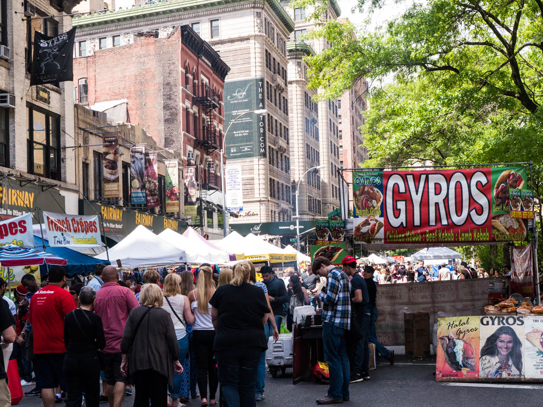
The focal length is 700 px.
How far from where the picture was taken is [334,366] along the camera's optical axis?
30.1 ft

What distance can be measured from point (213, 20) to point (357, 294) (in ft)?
194

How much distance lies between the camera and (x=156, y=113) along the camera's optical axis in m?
46.4

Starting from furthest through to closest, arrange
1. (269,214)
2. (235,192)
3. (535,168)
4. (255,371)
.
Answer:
(269,214) → (235,192) → (535,168) → (255,371)

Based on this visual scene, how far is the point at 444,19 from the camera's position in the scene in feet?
60.2

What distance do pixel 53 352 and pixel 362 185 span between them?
23.5ft

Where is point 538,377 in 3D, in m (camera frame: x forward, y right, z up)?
(10.51, 4.03, -2.63)

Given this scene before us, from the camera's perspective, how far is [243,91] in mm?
64522

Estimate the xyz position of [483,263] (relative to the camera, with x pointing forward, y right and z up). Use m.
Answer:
(32.48, 9.85, -2.78)

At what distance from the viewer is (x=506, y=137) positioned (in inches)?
732

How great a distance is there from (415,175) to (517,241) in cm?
228

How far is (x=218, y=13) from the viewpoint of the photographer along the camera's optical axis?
65117 millimetres

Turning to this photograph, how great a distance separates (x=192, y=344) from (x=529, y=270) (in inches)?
330

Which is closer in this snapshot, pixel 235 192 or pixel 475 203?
pixel 475 203

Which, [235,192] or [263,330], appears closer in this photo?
[263,330]

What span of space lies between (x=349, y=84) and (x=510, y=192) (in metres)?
8.28

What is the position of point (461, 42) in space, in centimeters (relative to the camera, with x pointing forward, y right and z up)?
(1934, 521, 440)

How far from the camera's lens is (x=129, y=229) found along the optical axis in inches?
1246

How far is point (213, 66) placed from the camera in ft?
171

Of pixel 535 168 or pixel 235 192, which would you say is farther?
pixel 235 192

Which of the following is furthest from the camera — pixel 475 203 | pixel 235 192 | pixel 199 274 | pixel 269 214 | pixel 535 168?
pixel 269 214

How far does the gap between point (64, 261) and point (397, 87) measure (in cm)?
2970

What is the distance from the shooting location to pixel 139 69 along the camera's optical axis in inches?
1874
